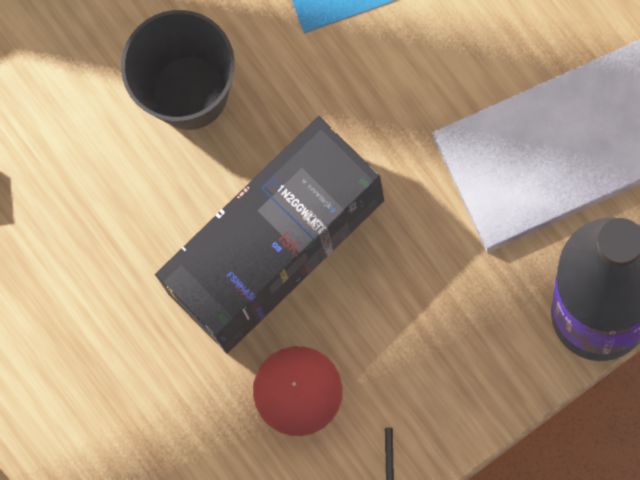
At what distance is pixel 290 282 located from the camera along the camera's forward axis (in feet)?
6.717

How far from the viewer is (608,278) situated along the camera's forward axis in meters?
1.826

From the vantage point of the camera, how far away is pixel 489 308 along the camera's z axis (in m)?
2.069

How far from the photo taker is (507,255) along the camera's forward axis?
2.076 meters

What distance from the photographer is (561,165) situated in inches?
81.32

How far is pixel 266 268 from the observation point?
1988mm

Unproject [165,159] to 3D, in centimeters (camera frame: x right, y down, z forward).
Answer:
(-12.2, -6.3, 210.6)

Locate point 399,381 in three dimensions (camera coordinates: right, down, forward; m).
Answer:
(0.061, 0.109, 2.062)

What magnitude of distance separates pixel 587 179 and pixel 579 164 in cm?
1.3

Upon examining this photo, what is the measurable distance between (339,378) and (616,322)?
251 millimetres

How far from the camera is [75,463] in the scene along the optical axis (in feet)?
6.775

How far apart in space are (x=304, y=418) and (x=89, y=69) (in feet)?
1.114

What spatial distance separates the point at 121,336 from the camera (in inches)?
81.95

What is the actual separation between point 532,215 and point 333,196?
0.167 m
